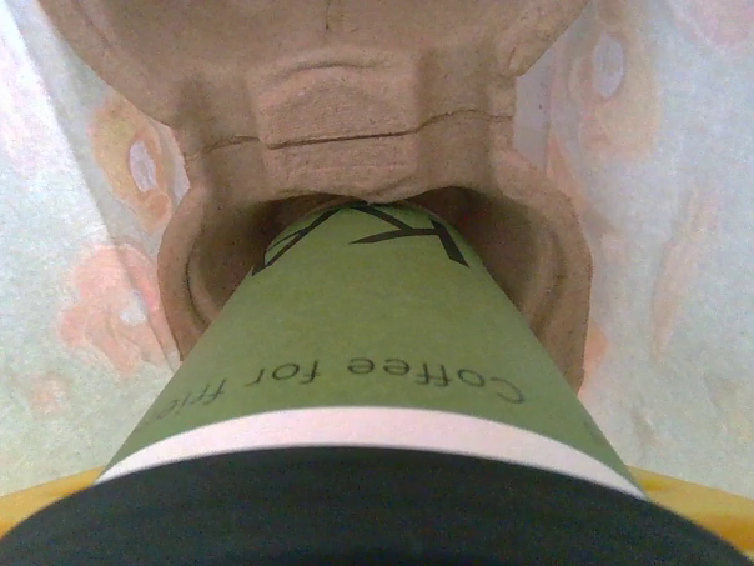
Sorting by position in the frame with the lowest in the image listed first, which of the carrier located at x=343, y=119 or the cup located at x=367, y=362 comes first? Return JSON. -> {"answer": "the cup"}
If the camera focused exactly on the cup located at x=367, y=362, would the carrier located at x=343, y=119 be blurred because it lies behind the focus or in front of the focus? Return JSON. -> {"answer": "behind the focus"}
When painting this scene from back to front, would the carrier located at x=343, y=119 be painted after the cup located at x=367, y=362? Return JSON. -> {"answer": "no"}
